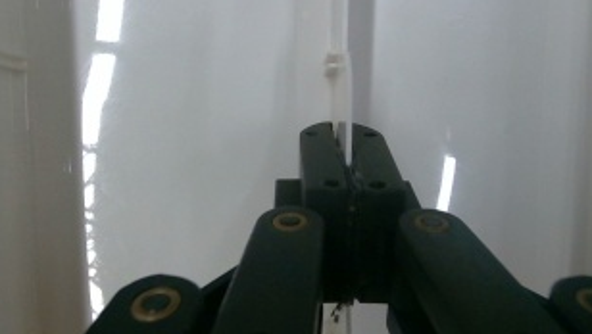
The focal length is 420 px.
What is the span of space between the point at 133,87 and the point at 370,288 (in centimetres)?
13.1

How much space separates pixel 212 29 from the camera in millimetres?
169

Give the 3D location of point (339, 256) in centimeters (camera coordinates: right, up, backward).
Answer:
(0.9, -1.8, -8.6)

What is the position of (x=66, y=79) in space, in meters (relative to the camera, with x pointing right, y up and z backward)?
(-0.093, 0.035, -0.170)

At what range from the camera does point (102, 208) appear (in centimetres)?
17.5

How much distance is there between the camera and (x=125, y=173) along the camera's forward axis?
17.4cm

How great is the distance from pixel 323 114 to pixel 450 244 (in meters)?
0.10

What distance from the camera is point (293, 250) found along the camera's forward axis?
70 mm

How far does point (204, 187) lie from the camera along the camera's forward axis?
173 millimetres

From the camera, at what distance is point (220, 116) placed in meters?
0.17

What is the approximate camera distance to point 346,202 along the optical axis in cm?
8.5

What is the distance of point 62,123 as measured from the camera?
0.17 meters

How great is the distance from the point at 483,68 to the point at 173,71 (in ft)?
0.42

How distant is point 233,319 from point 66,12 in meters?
0.16

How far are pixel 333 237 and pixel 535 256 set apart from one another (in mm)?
132

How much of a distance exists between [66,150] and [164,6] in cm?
7.1

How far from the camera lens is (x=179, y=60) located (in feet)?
0.56

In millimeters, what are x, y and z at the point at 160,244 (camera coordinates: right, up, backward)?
(-56, -32, -176)
